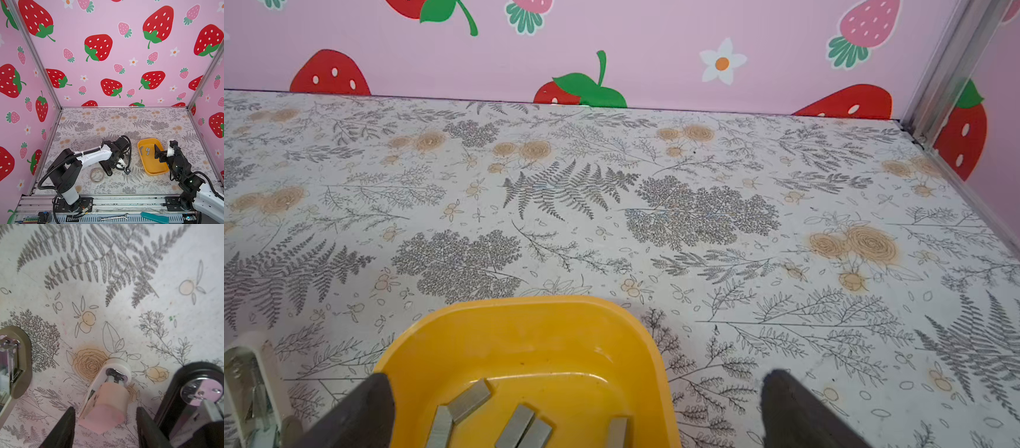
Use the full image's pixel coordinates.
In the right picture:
**Which way should I jog the tool to line it up with the yellow tray at pixel x=527, y=310, left or right?
A) right B) left**
B

**Which way should I jog the tool to line it up with the staples at pixel x=515, y=436, left or right?
A) left B) right**
A

**Which way, up or down in the wrist camera picture, should the jaws move so they point straight at the staples at pixel x=515, y=436?
A) up B) down**
B

